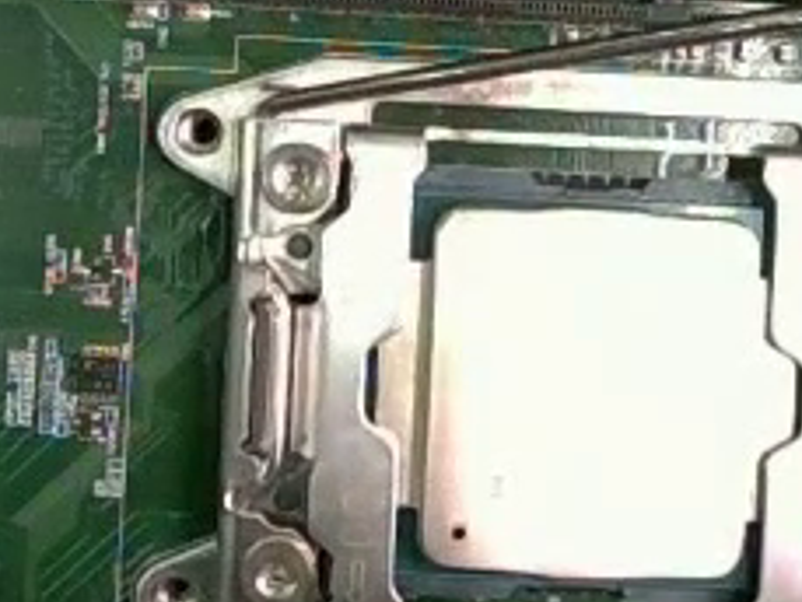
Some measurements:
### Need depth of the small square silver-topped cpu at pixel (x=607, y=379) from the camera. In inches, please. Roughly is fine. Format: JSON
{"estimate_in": 6}

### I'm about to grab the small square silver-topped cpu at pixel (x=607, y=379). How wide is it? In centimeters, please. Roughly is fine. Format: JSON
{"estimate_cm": 4}

